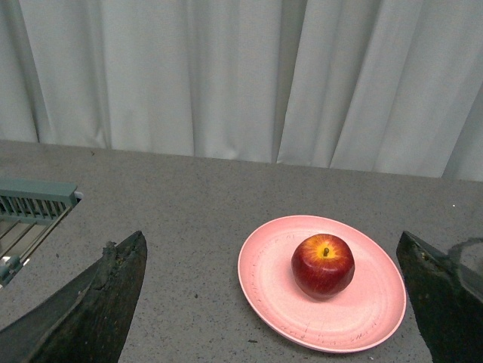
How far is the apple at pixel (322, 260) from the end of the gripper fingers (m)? Around 0.299 meters.
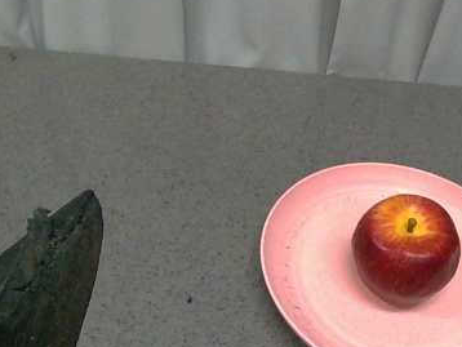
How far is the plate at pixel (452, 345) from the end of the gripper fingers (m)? Around 0.346 meters.
